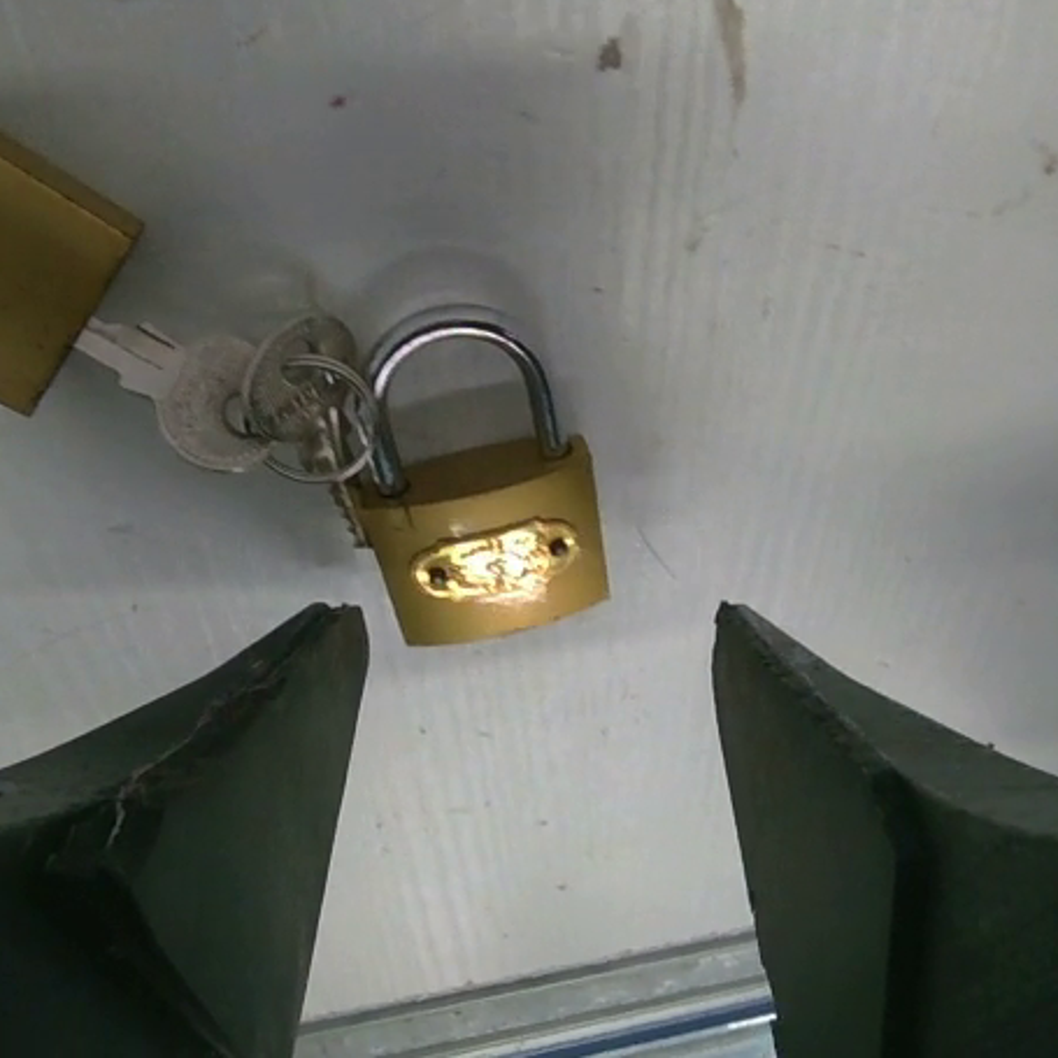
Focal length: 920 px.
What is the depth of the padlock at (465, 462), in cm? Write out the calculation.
Physical size ≈ 5.4 cm
Endpoints: (417, 316), (521, 629)
Size in the image = √((521 - 417)² + (629 - 316)²) = 330 px
Depth = focal length · physical size / size in the image = 920 · 5.4 / 330 = 15.1 cm
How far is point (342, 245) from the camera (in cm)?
12.5
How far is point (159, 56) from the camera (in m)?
0.11
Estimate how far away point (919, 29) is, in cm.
12.3
